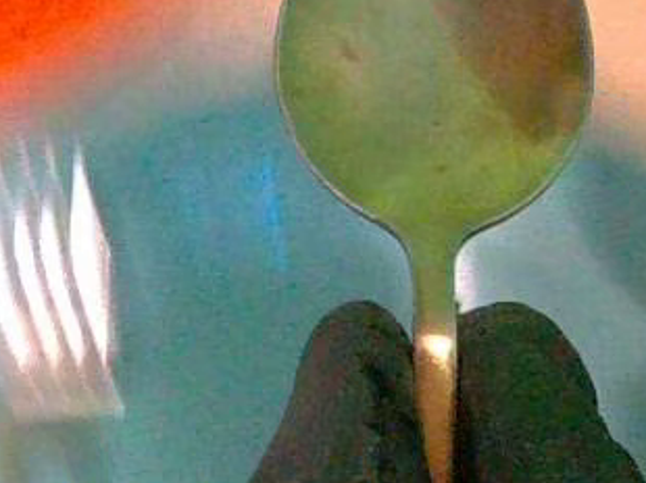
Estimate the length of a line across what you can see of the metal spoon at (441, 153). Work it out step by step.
Actual span ≈ 3.9 cm
Opposite edges: (339, 196), (591, 91)
Apparent span = √((591 − 339)² + (196 − 91)²) = 273 px
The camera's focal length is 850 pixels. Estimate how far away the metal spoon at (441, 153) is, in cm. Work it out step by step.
Depth = focal length × actual span / apparent span = 850 × 3.9 / 273 = 12.1 cm
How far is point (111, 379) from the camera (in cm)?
15.8
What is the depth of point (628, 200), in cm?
17.0
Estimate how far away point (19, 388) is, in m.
0.16
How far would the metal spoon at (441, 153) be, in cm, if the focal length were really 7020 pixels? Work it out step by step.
Depth = focal length × actual span / apparent span = 7020 × 3.9 / 273 = 100.3 cm
